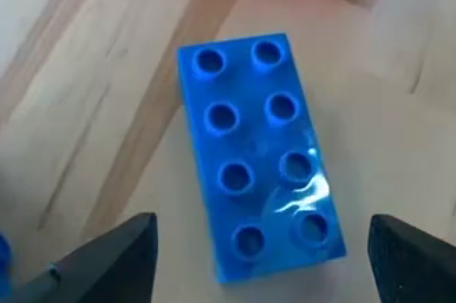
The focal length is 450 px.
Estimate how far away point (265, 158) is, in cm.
11.4
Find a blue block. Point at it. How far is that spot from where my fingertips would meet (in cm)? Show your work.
Where the fingertips would meet: at (272, 237), depth: about 11.0 cm
Blue block: at (259, 155), depth: about 11.4 cm
Forward = object depth - fingertip depth = 11.4 - 11.0 = 0.4 cm
Right of the fingertips: about -0.3 cm
Down from the fingertips: about -2.0 cm
Total distance = sqrt(forward^2 + right^2 + down^2) = sqrt(0.4^2 + (-0.3)^2 + (-2.0)^2) = 2.1 cm
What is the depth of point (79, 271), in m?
0.074
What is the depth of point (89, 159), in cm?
13.2
